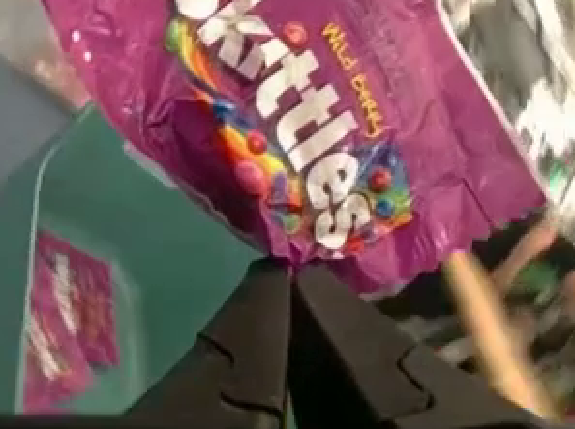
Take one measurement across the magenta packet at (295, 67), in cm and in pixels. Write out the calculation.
Physical size ≈ 5.8 cm
Edges: (132, 142), (438, 2)
Apparent size = sqrt((438 - 132)^2 + (142 - 2)^2) = 337 px
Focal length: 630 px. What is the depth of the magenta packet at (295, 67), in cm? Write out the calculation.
Distance = focal length * physical size / apparent size = 630 * 5.8 / 337 = 10.8 cm
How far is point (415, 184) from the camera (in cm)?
10.6
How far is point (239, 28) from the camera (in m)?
0.102
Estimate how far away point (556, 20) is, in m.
4.097
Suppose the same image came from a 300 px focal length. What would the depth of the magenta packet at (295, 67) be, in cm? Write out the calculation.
Distance = focal length * physical size / apparent size = 300 * 5.8 / 337 = 5.2 cm
